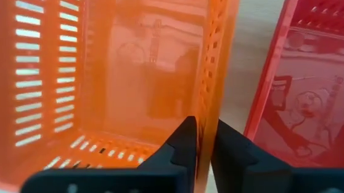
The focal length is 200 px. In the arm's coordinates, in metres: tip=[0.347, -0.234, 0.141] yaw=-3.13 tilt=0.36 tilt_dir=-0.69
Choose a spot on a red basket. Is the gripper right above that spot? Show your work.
Red basket: pixel (321, 89)
Going straight down, the gripper lands at: (222, 93)
Error right in the image: about 0.093 m
Error up in the image: about 0.008 m
Image right, in the arm's axes = (cos(yaw), sin(yaw)) = (cos(-3.13), sin(-3.13)) = (-1.000, -0.012)
Image up, in the arm's axes = (-sin(yaw), cos(yaw)) = (0.012, -1.000)
Move = error right * image right + error up * image up = 0.093 * (-1.000, -0.012) + 0.008 * (0.012, -1.000) = (-0.093, -0.009) m
Goal = tip + move = (0.347, -0.234) + (-0.093, -0.009) = (0.254, -0.243) m
Distance to move = sqrt((-0.093)^2 + (-0.009)^2) = 0.093 m
Lined up (within 0.02 m)? 0.093 >= 0.02, so no
